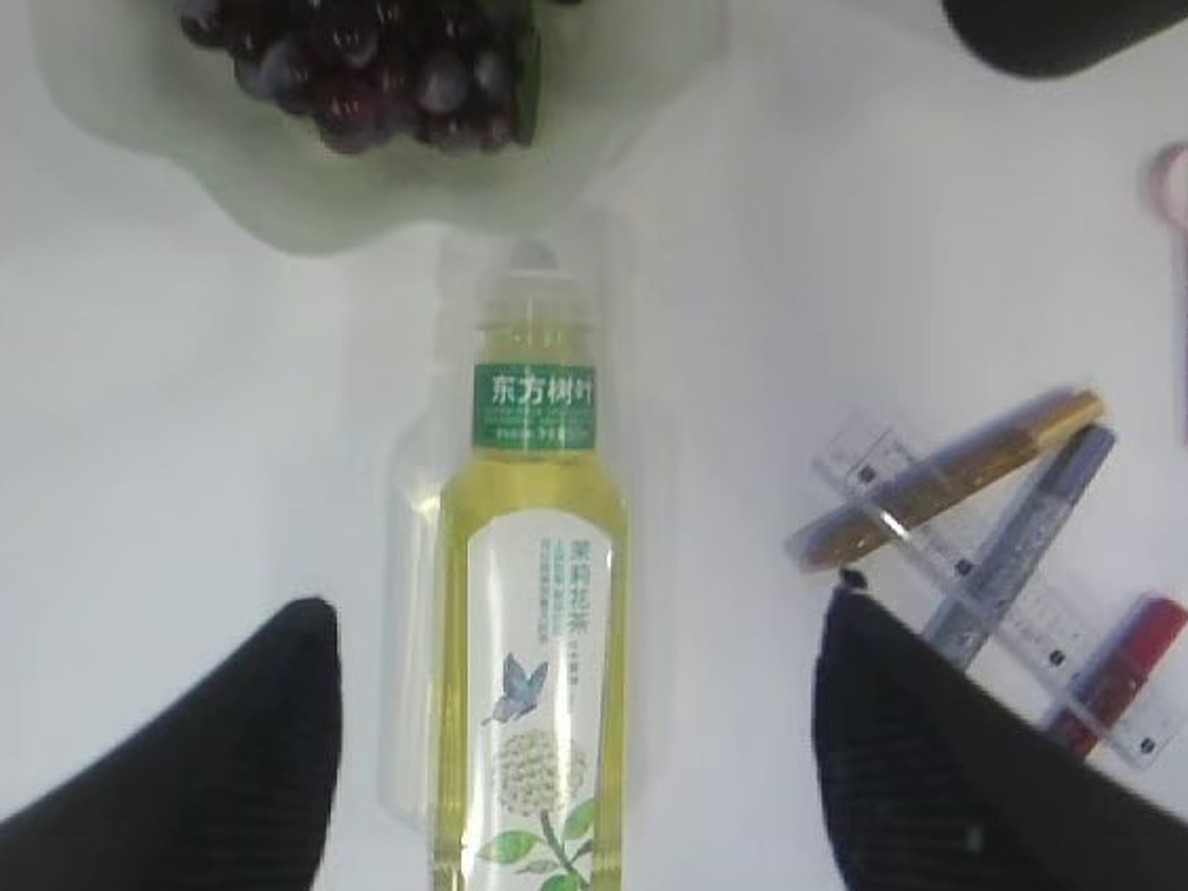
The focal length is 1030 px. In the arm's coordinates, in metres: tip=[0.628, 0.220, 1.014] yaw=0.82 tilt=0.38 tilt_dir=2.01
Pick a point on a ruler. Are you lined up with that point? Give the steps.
Ruler: pixel (1045, 630)
Where the gripper would land: (477, 490)
Offset right in the image ≈ 0.215 m
Offset up in the image ≈ -0.059 m
Image right, in the arm's axes = (cos(yaw), sin(yaw)) = (cos(0.82), sin(0.82)) = (0.682, 0.731)
Image up, in the arm's axes = (-sin(yaw), cos(yaw)) = (-0.731, 0.682)
Move = offset right · image right + offset up · image up = 0.215 · (0.682, 0.731) + (-0.059) · (-0.731, 0.682) = (0.190, 0.117) m
Goal = tip + move = (0.628, 0.220) + (0.190, 0.117) = (0.818, 0.337) m
Distance to move = √(0.190² + 0.117²) = 0.223 m
Lined up (within 0.02 m)? 0.223 ≥ 0.02, so no
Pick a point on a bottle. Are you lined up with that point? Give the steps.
Bottle: pixel (529, 700)
Where the gripper would land: (477, 490)
Offset right in the image ≈ 0.015 m
Offset up in the image ≈ -0.061 m
Image right, in the arm's axes = (cos(yaw), sin(yaw)) = (cos(0.82), sin(0.82)) = (0.682, 0.731)
Image up, in the arm's axes = (-sin(yaw), cos(yaw)) = (-0.731, 0.682)
Move = offset right · image right + offset up · image up = 0.015 · (0.682, 0.731) + (-0.061) · (-0.731, 0.682) = (0.055, -0.031) m
Goal = tip + move = (0.628, 0.220) + (0.055, -0.031) = (0.683, 0.189) m
Distance to move = √(0.055² + (-0.031)²) = 0.063 m
Lined up (within 0.02 m)? 0.063 ≥ 0.02, so no
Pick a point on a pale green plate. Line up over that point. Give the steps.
Pale green plate: pixel (127, 78)
Where the gripper would land: (477, 490)
Offset right in the image ≈ -0.106 m
Offset up in the image ≈ 0.125 m
Image right, in the arm's axes = (cos(yaw), sin(yaw)) = (cos(0.82), sin(0.82)) = (0.682, 0.731)
Image up, in the arm's axes = (-sin(yaw), cos(yaw)) = (-0.731, 0.682)
Move = offset right · image right + offset up · image up = -0.106 · (0.682, 0.731) + 0.125 · (-0.731, 0.682) = (-0.164, 0.008) m
Goal = tip + move = (0.628, 0.220) + (-0.164, 0.008) = (0.464, 0.228) m
Distance to move = √((-0.164)² + 0.008²) = 0.164 m
Lined up already (within 0.02 m)? 0.164 ≥ 0.02, so no
